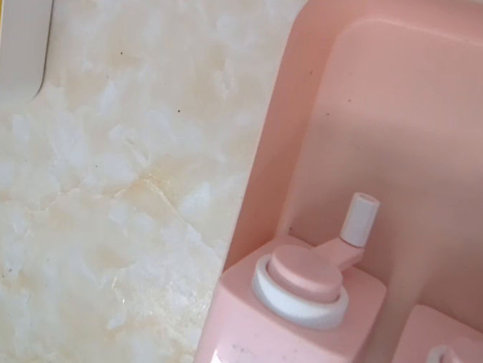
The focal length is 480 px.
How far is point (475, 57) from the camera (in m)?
0.20
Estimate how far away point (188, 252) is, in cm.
27.0
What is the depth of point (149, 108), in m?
0.28
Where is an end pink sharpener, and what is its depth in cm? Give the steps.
Location: (294, 304)
Edge pixels: (211, 305), (353, 362)
Size in pixels = √((353 - 211)² + (362 - 305)²) = 153 px
Actual size ≈ 5.1 cm
Distance from the camera = focal length × actual size / size in pixels = 480 × 5.1 / 153 = 16.0 cm
